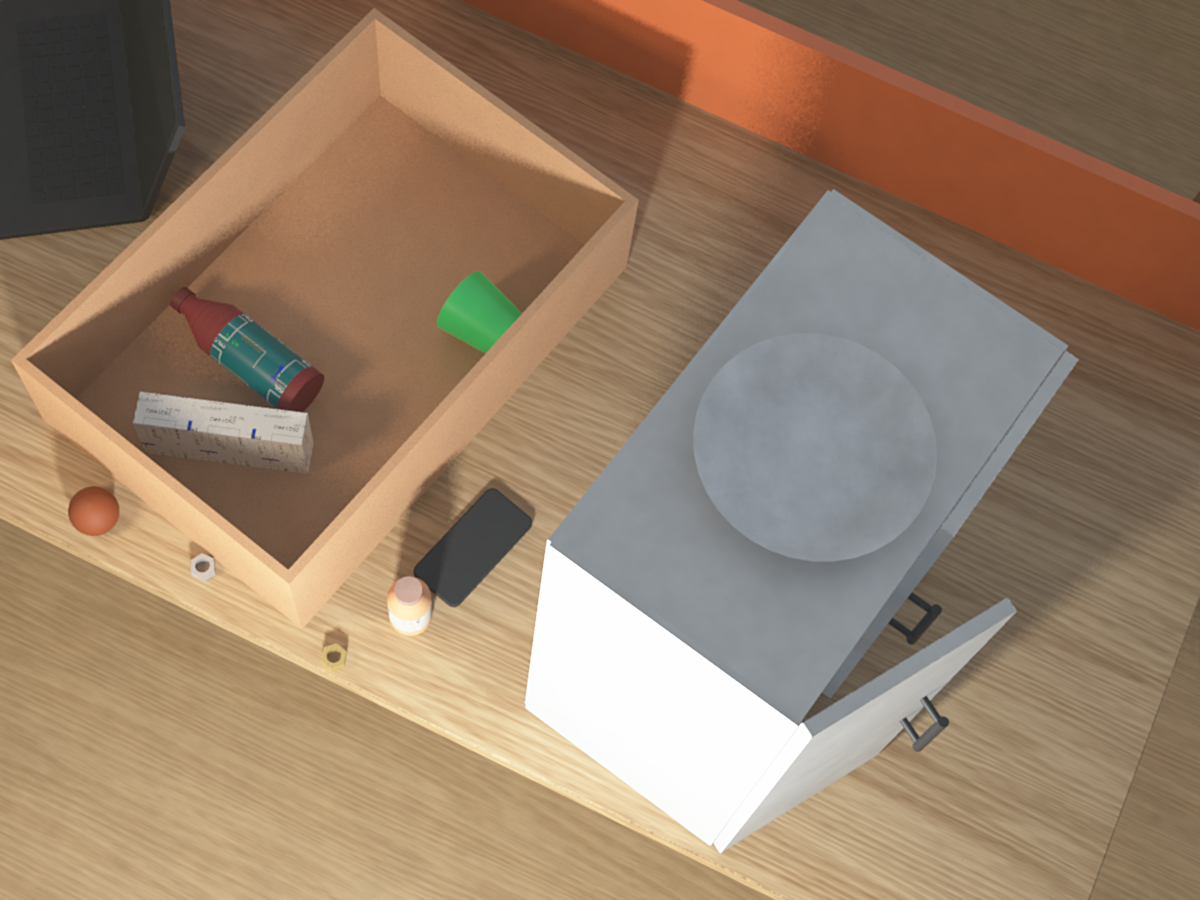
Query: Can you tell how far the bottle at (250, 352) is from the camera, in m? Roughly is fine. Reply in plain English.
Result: By my estimate, the bottle at (250, 352) is 2.2 m from the camera.
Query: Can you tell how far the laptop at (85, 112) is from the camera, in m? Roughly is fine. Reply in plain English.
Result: By my estimate, the laptop at (85, 112) is 2.3 m from the camera.
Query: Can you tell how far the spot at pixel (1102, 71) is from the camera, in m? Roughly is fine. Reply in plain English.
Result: By my estimate, the spot at pixel (1102, 71) is 3.2 m from the camera.
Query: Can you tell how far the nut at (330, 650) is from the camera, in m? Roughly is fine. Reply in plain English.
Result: By my estimate, the nut at (330, 650) is 2.1 m from the camera.
